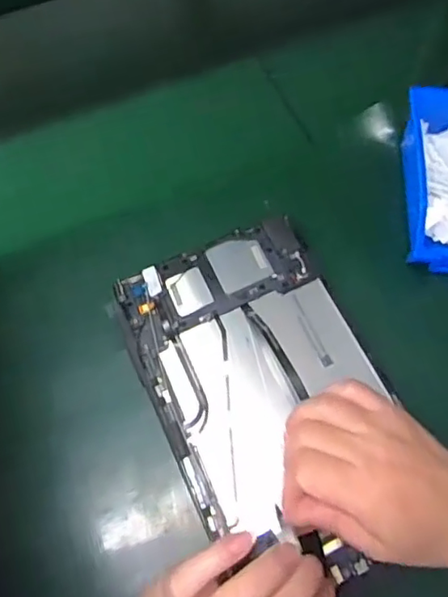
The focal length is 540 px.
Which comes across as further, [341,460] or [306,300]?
[306,300]

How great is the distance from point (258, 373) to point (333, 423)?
8.5 cm

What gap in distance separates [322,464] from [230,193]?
13.45 inches

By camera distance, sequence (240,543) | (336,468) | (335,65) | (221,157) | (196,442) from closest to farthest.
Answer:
(240,543), (336,468), (196,442), (335,65), (221,157)

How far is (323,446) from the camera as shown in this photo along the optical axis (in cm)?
32.1

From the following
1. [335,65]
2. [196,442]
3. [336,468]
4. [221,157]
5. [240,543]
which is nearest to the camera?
[240,543]

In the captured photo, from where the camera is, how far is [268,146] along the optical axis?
0.56 meters

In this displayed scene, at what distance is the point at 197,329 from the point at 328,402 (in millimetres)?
117

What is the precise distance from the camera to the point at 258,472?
378 mm

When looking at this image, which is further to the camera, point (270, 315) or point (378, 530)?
point (270, 315)

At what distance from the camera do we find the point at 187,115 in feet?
1.92

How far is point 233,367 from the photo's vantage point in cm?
40.2

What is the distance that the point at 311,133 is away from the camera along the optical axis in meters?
0.53

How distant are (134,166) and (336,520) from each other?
41.8 cm

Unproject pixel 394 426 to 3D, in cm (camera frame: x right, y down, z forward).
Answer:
(9.8, 7.1, 32.7)

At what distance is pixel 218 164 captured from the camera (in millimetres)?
582

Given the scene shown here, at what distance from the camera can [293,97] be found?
1.752 feet

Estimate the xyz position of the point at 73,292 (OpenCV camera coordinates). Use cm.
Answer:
(-16.5, -1.0, 61.5)

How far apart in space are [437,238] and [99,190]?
0.36 metres

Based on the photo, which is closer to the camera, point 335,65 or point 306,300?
point 306,300

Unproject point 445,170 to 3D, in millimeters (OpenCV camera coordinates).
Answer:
(194, -113, 456)

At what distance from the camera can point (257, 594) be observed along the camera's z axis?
274 mm

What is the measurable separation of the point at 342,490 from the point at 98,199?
418 mm
